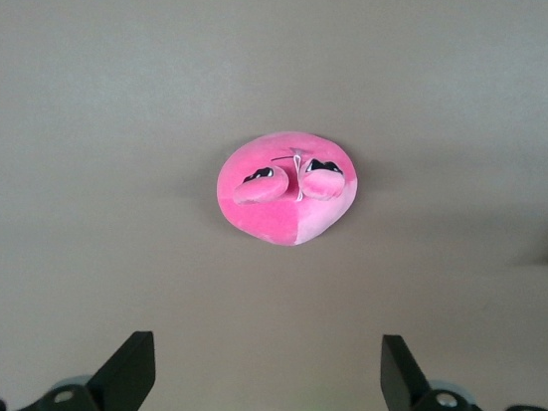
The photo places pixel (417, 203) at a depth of 0.574 m.
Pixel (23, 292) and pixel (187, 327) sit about 0.281 m from each other.
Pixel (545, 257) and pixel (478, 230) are 0.117 m apart.
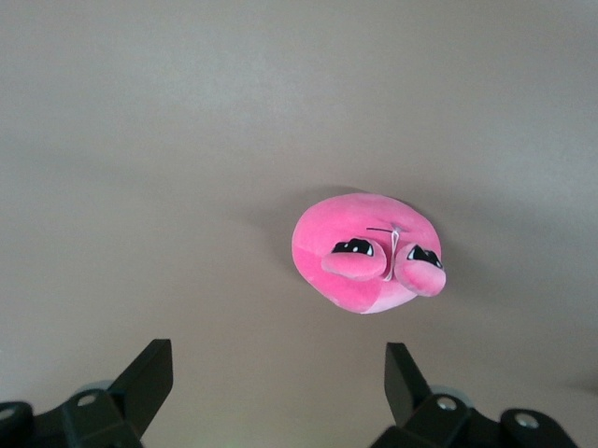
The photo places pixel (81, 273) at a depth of 0.596 m.
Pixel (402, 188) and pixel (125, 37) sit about 0.433 m from each other.
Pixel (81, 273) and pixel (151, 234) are 0.151 m apart.
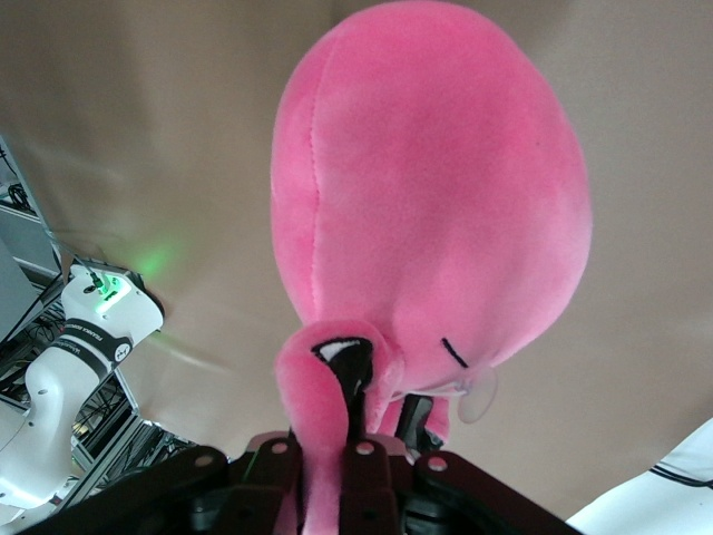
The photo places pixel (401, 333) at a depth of 0.153 m.
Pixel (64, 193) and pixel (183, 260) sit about 0.242 m from each other.
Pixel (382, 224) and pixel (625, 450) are 0.769 m apart.
